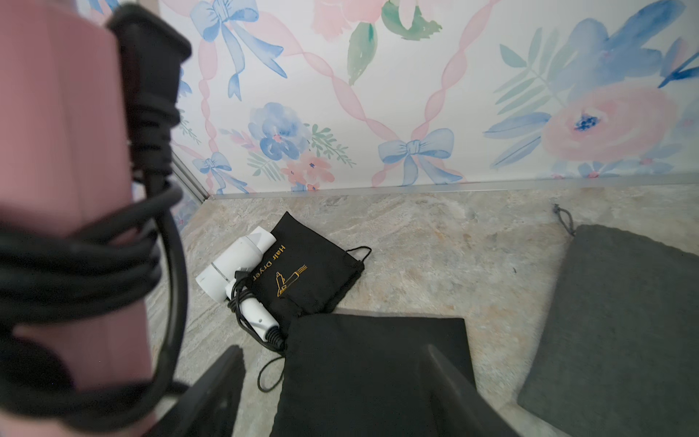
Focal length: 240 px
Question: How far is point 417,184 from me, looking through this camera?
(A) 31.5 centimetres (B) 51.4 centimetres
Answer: B

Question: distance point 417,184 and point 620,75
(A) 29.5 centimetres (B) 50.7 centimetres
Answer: A

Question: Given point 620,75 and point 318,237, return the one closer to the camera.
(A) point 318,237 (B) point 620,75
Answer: B

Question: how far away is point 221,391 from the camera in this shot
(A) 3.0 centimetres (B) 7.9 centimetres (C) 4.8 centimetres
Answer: B

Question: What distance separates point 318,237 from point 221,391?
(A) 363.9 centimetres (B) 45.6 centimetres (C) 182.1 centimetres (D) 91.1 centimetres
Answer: B

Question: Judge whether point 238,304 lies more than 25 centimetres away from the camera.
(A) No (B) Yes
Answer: B

